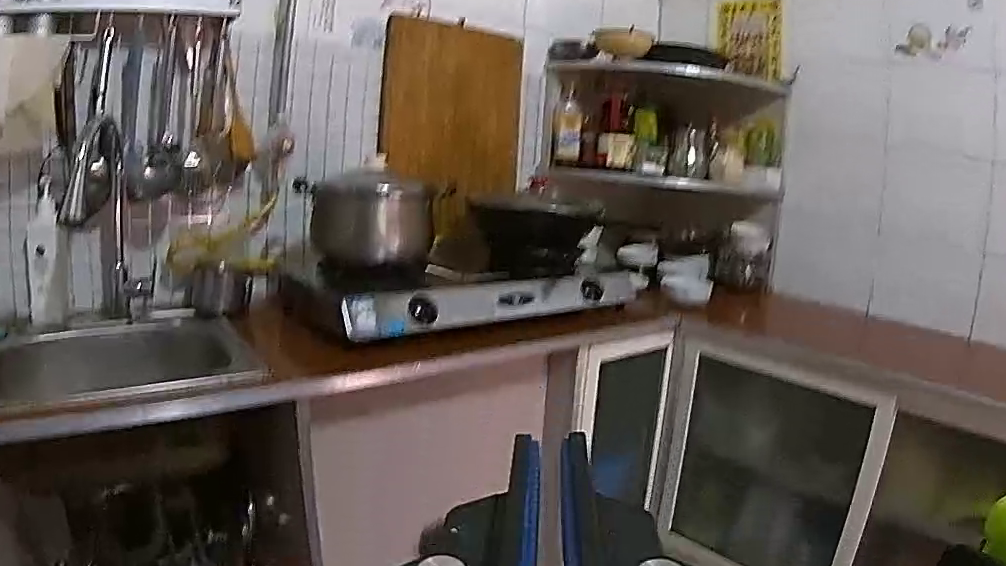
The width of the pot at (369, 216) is 23.8 cm.
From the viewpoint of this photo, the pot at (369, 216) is 108.6 cm away.
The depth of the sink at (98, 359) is 81.4 cm.
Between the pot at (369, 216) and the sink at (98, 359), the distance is 55.3 cm.
